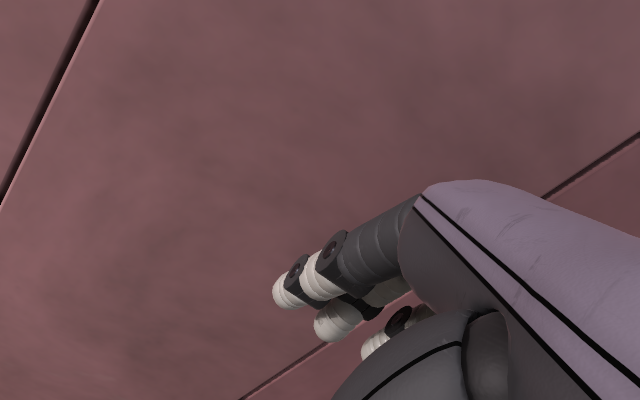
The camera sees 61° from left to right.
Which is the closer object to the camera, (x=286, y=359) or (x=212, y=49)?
(x=212, y=49)

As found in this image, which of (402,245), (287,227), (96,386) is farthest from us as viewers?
(96,386)

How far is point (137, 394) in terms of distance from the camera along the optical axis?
1.336 ft

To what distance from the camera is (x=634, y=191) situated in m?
0.238

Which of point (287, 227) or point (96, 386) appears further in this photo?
point (96, 386)

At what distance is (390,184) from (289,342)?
14.3 cm

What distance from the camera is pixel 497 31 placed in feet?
0.649

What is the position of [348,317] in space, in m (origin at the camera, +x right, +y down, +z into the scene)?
(0.010, 0.043, 0.199)

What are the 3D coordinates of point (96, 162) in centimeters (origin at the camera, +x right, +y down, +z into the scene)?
(-10.7, -1.8, 26.0)

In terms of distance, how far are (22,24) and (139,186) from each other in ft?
0.284

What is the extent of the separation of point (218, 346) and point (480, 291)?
0.971 ft

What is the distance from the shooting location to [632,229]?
252 mm

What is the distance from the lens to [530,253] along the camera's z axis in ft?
0.256

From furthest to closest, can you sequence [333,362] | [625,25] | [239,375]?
[239,375] → [333,362] → [625,25]

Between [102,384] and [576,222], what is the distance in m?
0.400

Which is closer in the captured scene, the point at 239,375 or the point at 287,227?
the point at 287,227

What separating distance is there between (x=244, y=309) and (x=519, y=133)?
0.187 meters

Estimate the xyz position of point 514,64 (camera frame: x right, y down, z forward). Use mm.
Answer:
(74, -51, 205)

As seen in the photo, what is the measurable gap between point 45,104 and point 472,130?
190mm

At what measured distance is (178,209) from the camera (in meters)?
0.275

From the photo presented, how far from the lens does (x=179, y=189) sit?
0.266 metres

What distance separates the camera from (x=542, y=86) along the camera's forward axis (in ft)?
0.689

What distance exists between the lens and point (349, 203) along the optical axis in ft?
0.853
